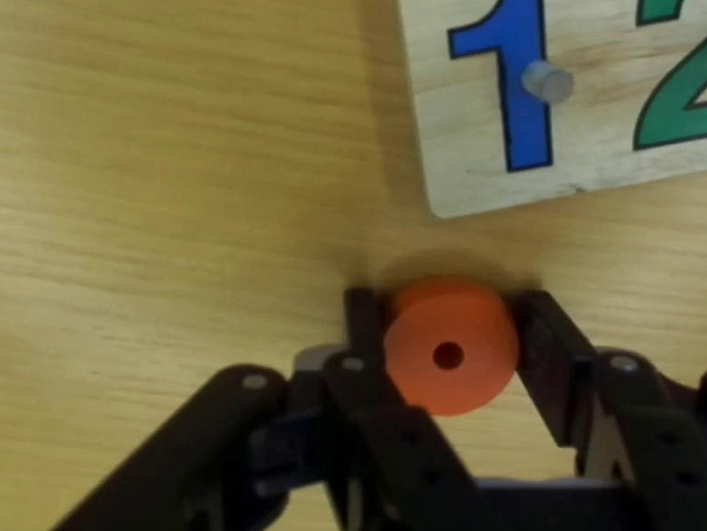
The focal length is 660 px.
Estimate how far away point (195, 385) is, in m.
0.18
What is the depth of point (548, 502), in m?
0.09
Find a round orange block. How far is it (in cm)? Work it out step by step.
Location: (448, 339)
Endpoints: (451, 278), (451, 415)
Span in the image = 415 - 278 = 137 px
True span: about 3.4 cm
Distance = focal length * true span / span in the image = 660 * 3.4 / 137 = 16.4 cm
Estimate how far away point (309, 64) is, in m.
0.14
